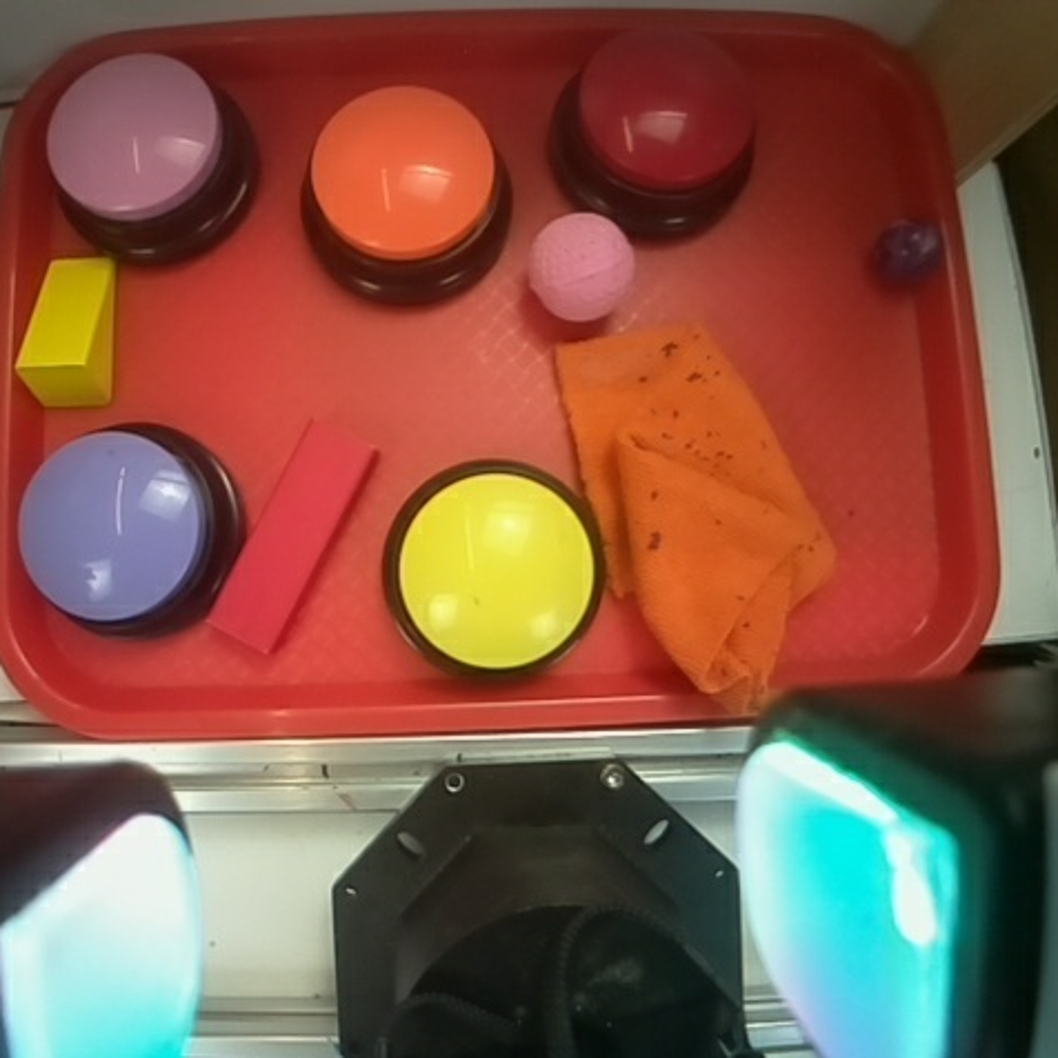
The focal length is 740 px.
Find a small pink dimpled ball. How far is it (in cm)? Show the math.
Pixel: (581, 267)
Edge pixels: (581, 214), (581, 323)
Apparent size = 323 - 214 = 109 px
Actual size ≈ 4.0 cm
Depth = focal length × actual size / apparent size = 740 × 4.0 / 109 = 27.2 cm
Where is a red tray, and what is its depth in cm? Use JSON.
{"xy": [492, 378], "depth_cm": 29.7}
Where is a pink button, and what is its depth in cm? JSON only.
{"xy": [141, 150], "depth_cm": 27.2}
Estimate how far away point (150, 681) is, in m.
0.286
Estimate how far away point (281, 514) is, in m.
0.281
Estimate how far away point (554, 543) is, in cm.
25.8
